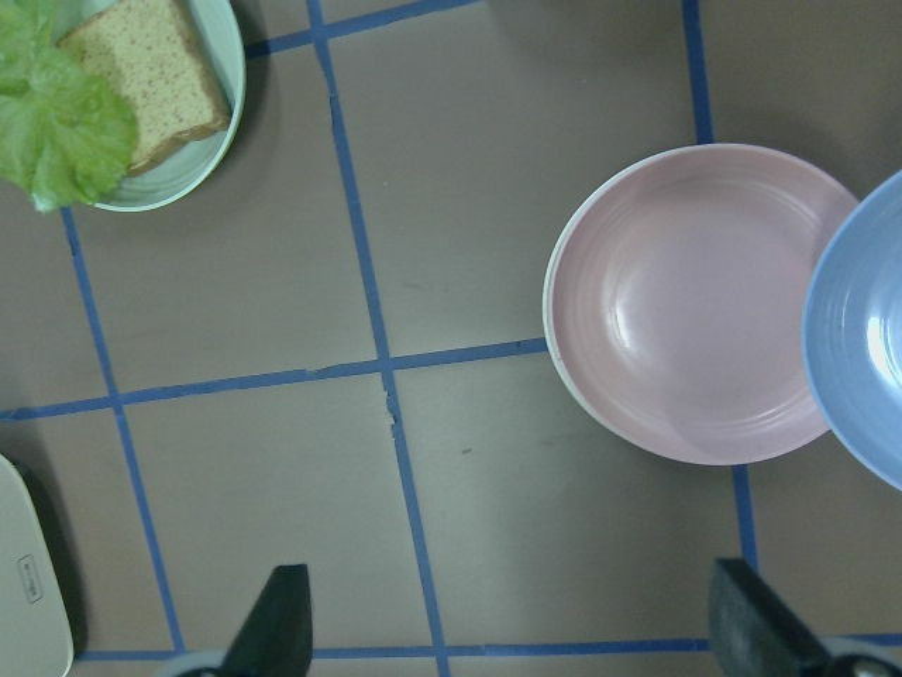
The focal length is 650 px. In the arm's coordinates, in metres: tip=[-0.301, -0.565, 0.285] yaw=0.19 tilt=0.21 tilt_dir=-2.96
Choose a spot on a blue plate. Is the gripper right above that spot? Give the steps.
Blue plate: pixel (853, 306)
Spot straight below the gripper: (563, 378)
Offset right in the picture ~ 0.173 m
Offset up in the picture ~ 0.047 m
Picture right, in the arm's axes = (cos(yaw), sin(yaw)) = (cos(0.19), sin(0.19)) = (0.982, 0.189)
Picture up, in the arm's axes = (-sin(yaw), cos(yaw)) = (-0.189, 0.982)
Move = offset right * picture right + offset up * picture up = 0.173 * (0.982, 0.189) + 0.047 * (-0.189, 0.982) = (0.161, 0.079) m
Target = tip + move = (-0.301, -0.565) + (0.161, 0.079) = (-0.140, -0.486) m
Distance to move = sqrt(0.161**2 + 0.079**2) = 0.179 m
Lined up (within 0.02 m)? 0.179 >= 0.02, so no
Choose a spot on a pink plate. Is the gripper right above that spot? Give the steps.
Pink plate: pixel (678, 278)
Spot straight below the gripper: (563, 378)
Offset right in the picture ~ 0.075 m
Offset up in the picture ~ 0.065 m
Picture right, in the arm's axes = (cos(yaw), sin(yaw)) = (cos(0.19), sin(0.19)) = (0.982, 0.189)
Picture up, in the arm's axes = (-sin(yaw), cos(yaw)) = (-0.189, 0.982)
Move = offset right * picture right + offset up * picture up = 0.075 * (0.982, 0.189) + 0.065 * (-0.189, 0.982) = (0.061, 0.078) m
Target = tip + move = (-0.301, -0.565) + (0.061, 0.078) = (-0.240, -0.487) m
Distance to move = sqrt(0.061**2 + 0.078**2) = 0.099 m
Lined up (within 0.02 m)? 0.099 >= 0.02, so no
